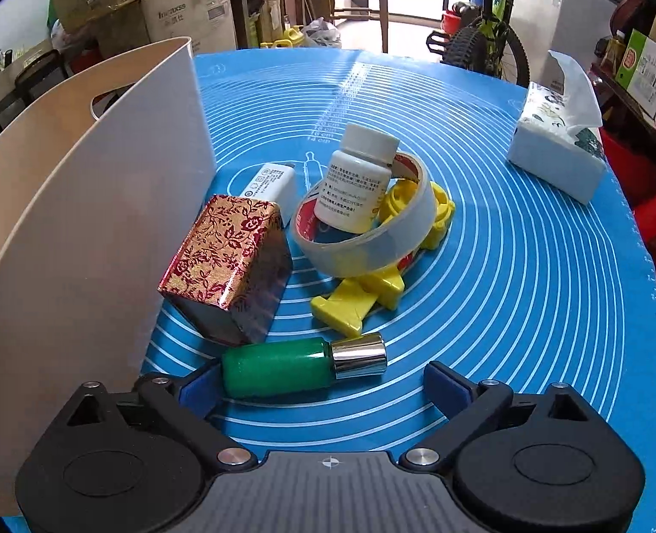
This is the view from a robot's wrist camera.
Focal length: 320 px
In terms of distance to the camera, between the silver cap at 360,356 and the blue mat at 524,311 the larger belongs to the blue mat.
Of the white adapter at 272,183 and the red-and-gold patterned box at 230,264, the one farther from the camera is the white adapter.
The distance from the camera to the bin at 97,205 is 10.5cm.
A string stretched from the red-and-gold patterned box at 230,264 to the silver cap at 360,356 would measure 6.9cm.
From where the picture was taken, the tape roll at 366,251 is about 14.5cm away.
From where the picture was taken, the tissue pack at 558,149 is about 20.2cm away.
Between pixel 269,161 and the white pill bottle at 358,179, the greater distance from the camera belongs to pixel 269,161.
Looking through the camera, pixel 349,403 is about 14.3cm away.
